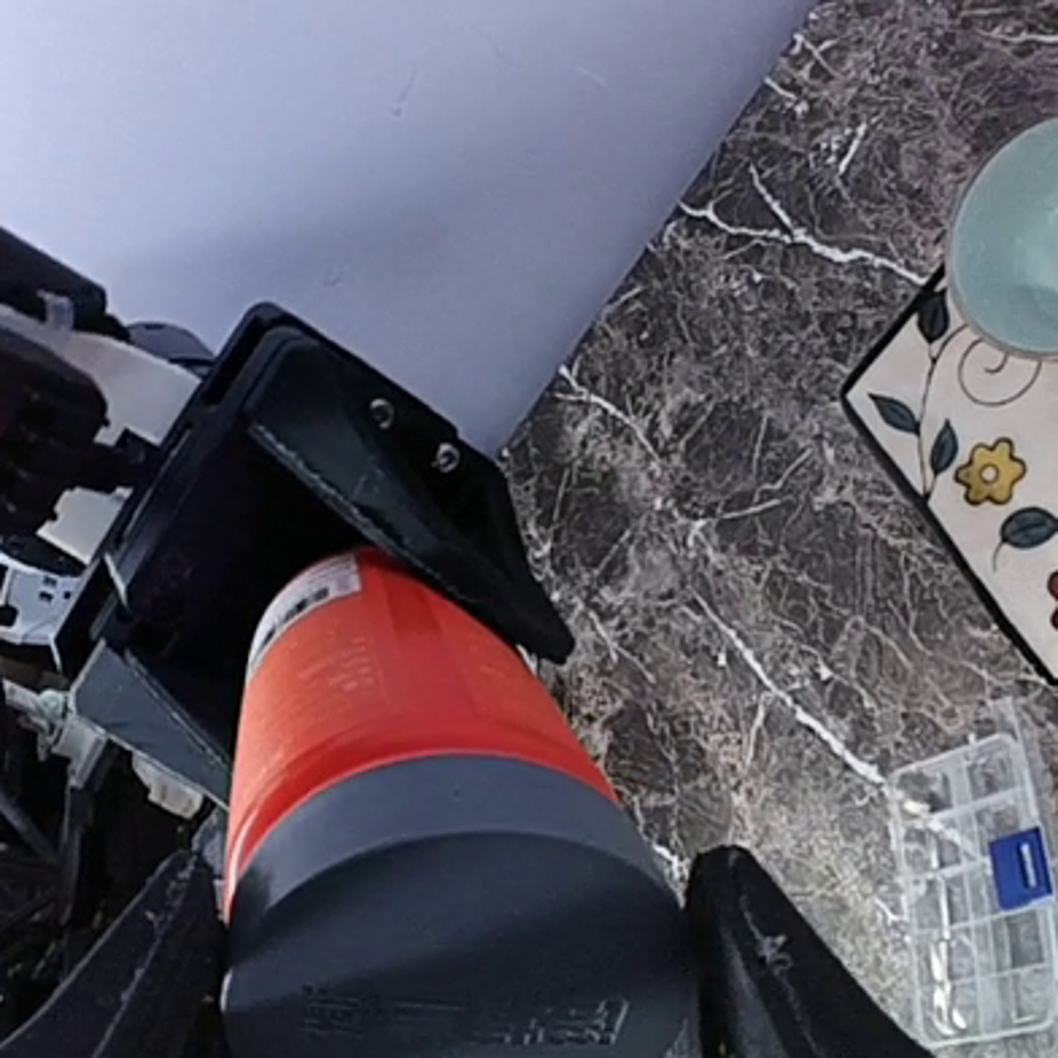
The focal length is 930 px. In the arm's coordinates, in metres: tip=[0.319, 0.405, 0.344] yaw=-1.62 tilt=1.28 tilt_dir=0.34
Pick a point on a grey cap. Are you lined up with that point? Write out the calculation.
Grey cap: at (457, 943)
Where the gripper would land if it went straight down: (458, 898)
Offset right in the picture ≈ 0.008 m
Offset up in the picture ≈ -0.007 m
Picture right, in the arm's axes = (cos(yaw), sin(yaw)) = (cos(-1.62), sin(-1.62)) = (-0.049, -0.999)
Picture up, in the arm's axes = (-sin(yaw), cos(yaw)) = (0.999, -0.049)
Move = offset right × picture right + offset up × picture up = 0.008 × (-0.049, -0.999) + (-0.007) × (0.999, -0.049) = (-0.007, -0.008) m
New position = tip + move = (0.319, 0.405) + (-0.007, -0.008) = (0.312, 0.397) m
Distance to move = √((-0.007)² + (-0.008)²) = 0.011 m
Lined up (within 0.02 m)? 0.011 < 0.02, so yes
